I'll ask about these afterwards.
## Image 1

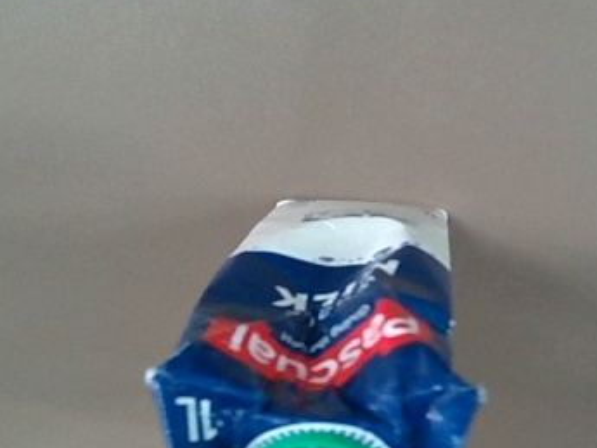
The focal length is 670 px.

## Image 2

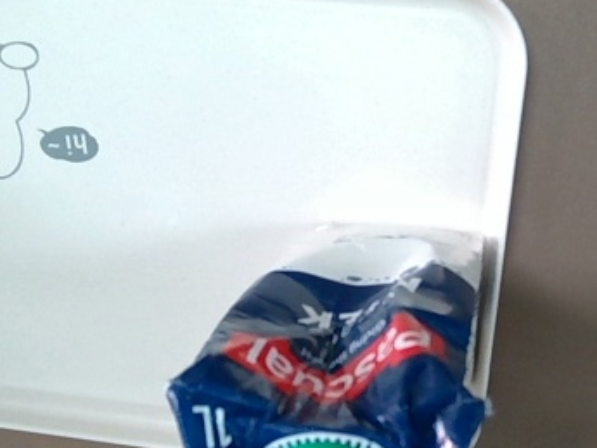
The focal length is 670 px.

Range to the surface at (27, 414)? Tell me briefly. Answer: Looks like 35.7 centimetres.
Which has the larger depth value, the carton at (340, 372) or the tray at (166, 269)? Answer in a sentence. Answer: The tray sits farther back.
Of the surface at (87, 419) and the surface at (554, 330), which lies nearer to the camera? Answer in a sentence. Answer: The surface at (554, 330) is nearer.
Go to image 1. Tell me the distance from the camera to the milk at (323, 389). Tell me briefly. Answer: About 12.4 centimetres.
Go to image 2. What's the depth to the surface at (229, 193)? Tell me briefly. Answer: Roughly 32.0 centimetres.
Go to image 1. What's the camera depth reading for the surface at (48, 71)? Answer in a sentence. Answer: It's about 30.8 centimetres away.
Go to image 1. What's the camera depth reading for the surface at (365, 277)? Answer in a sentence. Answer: It's roughly 17.4 centimetres from the lens.
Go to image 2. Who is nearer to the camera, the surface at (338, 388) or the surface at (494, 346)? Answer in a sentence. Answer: I'd say the surface at (338, 388).
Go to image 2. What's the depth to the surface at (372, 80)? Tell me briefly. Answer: 29.9 centimetres or so.
